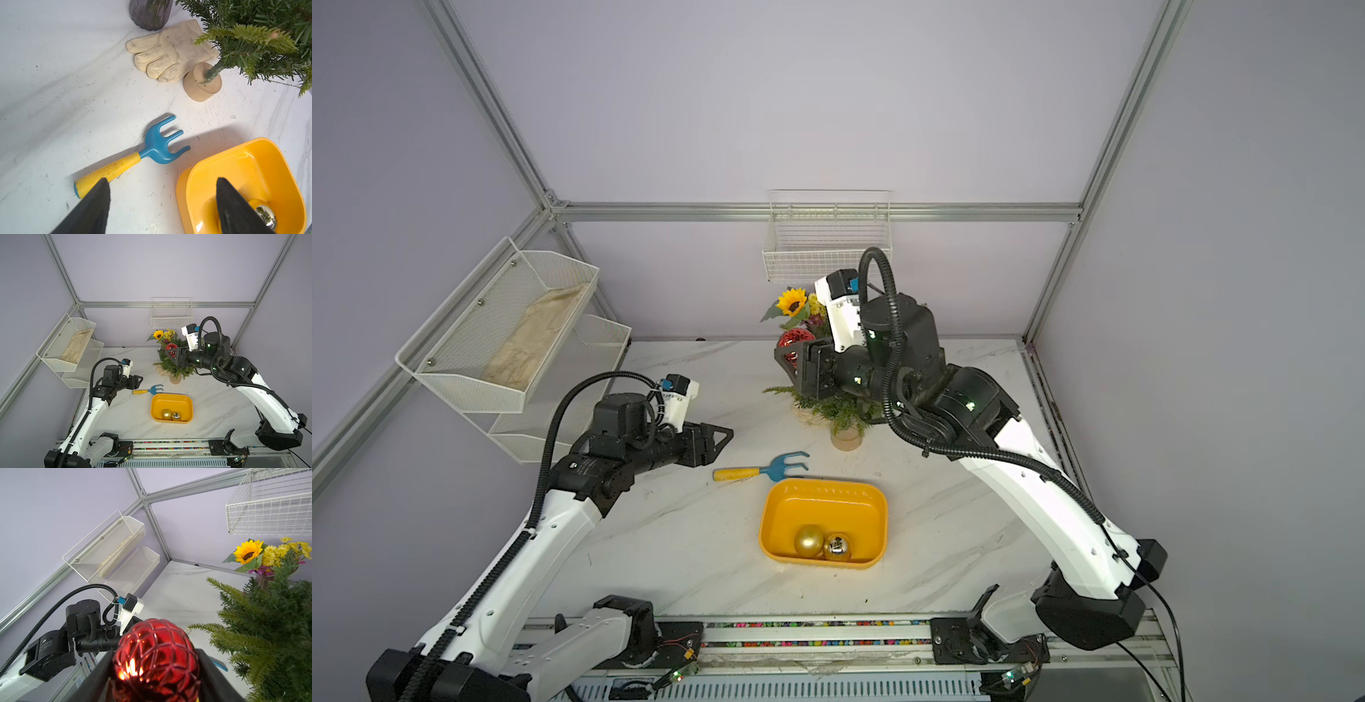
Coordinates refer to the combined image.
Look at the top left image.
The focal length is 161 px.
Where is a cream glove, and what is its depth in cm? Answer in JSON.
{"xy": [170, 51], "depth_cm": 40.5}
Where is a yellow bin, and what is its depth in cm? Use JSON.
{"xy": [188, 178], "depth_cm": 25.0}
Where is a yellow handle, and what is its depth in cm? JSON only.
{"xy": [138, 155], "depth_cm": 27.5}
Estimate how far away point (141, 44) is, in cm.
38.3
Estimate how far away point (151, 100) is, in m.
0.347
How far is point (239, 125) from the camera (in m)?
0.412
